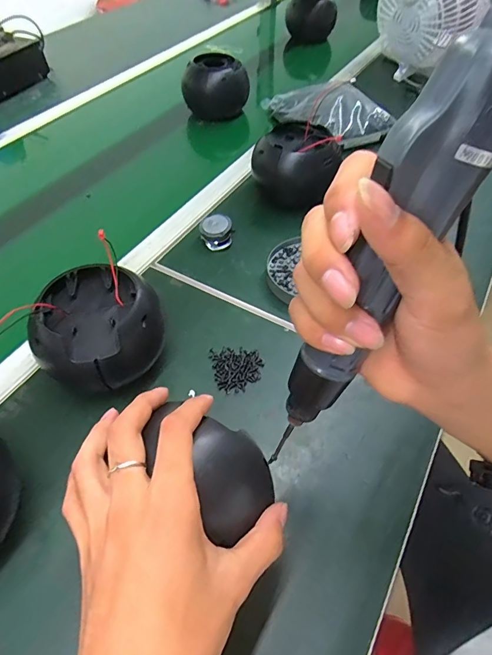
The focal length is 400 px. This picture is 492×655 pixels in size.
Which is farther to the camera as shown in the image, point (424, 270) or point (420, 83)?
point (420, 83)

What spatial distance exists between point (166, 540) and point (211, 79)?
2.664 ft

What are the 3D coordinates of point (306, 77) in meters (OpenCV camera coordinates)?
(0.181, -0.753, 1.210)

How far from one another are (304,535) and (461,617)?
1.171ft

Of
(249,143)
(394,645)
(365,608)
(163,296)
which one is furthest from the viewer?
(249,143)

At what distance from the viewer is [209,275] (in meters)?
0.531

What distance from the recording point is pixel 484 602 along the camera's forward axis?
521 millimetres

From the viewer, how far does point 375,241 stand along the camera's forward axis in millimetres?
152

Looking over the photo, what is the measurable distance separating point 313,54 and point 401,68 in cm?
33.5

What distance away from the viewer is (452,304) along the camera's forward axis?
163 mm

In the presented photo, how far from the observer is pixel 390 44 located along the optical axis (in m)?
0.937

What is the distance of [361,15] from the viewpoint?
1.671m

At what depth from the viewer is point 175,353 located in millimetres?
453

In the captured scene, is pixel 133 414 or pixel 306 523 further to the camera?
pixel 306 523

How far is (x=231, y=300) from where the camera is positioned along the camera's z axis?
504 millimetres

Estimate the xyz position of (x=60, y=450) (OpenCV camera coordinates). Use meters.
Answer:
(-0.177, 0.117, 0.383)

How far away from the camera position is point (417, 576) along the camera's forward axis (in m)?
0.554

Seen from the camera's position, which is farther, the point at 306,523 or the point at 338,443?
the point at 338,443

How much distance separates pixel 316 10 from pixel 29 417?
1.226 meters

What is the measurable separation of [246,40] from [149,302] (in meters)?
1.397

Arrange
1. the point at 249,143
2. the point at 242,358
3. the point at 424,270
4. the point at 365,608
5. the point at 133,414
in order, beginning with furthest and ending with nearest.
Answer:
1. the point at 249,143
2. the point at 242,358
3. the point at 365,608
4. the point at 133,414
5. the point at 424,270

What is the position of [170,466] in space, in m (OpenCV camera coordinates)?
(-0.041, 0.075, 0.216)

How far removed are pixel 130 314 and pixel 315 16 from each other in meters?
1.142
